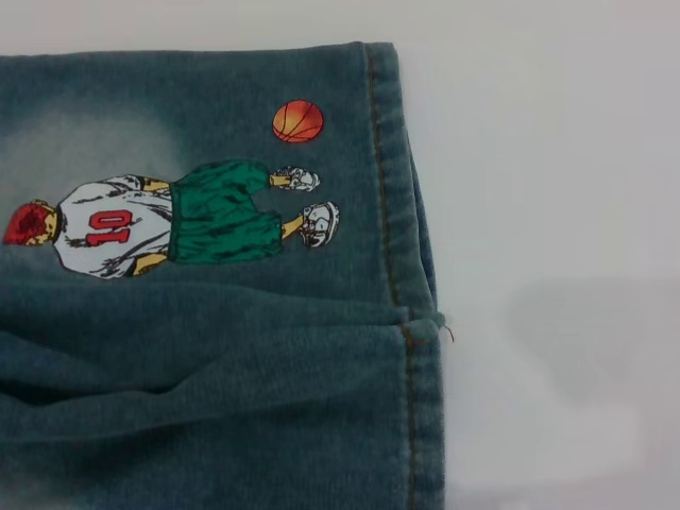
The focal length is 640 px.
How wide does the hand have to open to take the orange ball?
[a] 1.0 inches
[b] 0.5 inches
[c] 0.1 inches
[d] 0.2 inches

a

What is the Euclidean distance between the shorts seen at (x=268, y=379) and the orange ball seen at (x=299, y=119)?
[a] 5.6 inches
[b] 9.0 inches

a

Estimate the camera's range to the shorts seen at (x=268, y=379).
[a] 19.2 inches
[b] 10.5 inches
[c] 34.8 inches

b

